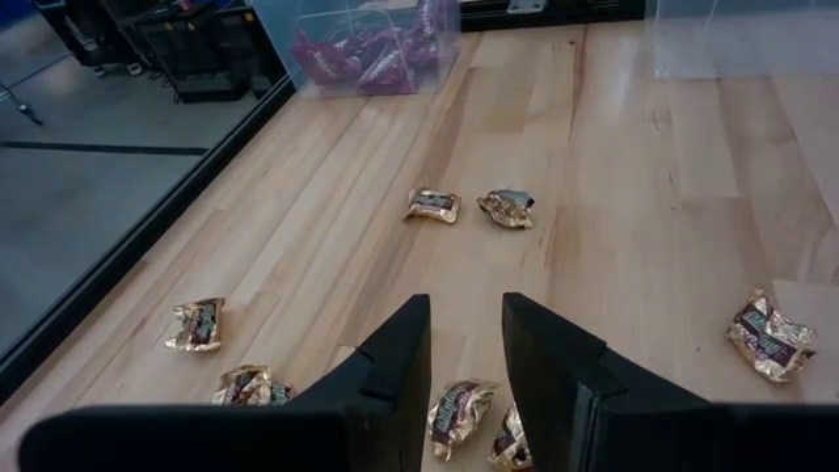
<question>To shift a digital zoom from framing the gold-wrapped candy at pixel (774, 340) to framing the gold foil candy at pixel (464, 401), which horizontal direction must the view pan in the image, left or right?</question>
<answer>Left.</answer>
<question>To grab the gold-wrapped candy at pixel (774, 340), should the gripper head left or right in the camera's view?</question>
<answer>Right.</answer>
